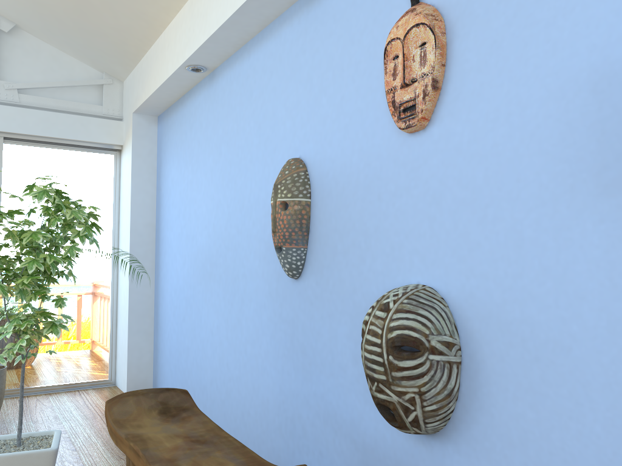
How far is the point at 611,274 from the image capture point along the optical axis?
1.19 metres

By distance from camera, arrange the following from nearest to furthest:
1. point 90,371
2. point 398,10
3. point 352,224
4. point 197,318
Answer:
1. point 398,10
2. point 352,224
3. point 197,318
4. point 90,371

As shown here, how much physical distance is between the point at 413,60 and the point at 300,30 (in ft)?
2.90

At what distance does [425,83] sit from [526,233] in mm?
579

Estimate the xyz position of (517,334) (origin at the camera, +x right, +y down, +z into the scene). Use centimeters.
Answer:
(54, 26, 140)

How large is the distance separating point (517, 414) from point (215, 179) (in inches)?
90.4

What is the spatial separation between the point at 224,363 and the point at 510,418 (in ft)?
6.34

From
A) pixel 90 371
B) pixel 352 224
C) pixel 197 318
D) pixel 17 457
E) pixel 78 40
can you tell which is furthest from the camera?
pixel 90 371

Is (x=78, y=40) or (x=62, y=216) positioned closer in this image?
(x=62, y=216)

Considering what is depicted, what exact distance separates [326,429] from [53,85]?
3.59 m

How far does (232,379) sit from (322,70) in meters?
1.70

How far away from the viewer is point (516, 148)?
1.42 meters

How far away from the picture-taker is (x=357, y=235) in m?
2.00

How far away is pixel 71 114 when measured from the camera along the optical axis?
14.4 ft

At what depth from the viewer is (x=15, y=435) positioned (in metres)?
2.43

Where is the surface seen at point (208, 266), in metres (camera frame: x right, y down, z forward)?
(-0.63, 0.21, 3.29)

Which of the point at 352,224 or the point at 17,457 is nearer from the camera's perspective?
the point at 352,224

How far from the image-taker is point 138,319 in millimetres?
4215

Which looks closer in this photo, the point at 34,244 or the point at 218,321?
the point at 34,244

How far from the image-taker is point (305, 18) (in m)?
2.38

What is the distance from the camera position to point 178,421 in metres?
1.95

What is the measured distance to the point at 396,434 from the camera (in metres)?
1.78

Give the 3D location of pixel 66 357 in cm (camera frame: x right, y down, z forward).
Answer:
(-196, 100, 432)
